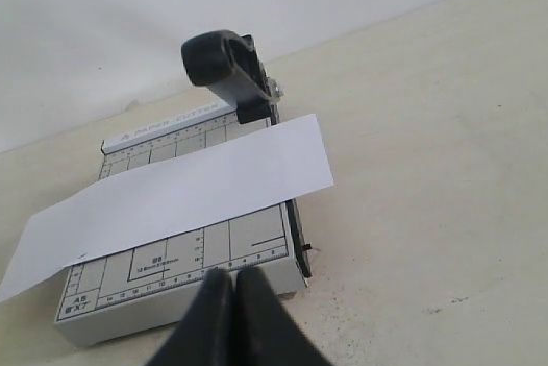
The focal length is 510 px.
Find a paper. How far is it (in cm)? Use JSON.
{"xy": [144, 204], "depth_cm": 43.0}
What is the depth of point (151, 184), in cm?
45.1
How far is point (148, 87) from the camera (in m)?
0.646
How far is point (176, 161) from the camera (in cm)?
46.4
